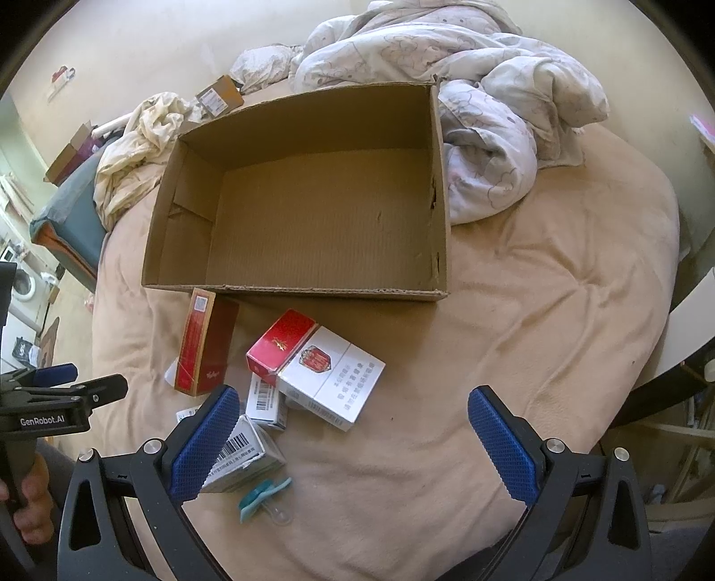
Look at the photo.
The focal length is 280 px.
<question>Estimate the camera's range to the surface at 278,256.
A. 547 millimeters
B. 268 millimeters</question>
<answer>B.</answer>
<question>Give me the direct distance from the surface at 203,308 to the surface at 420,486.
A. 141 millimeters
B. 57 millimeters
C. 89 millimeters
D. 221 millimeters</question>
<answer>D.</answer>
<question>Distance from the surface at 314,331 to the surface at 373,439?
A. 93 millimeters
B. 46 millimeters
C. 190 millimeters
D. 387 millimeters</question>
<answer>A.</answer>
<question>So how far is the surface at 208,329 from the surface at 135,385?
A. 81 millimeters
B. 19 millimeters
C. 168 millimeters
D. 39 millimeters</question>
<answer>C.</answer>
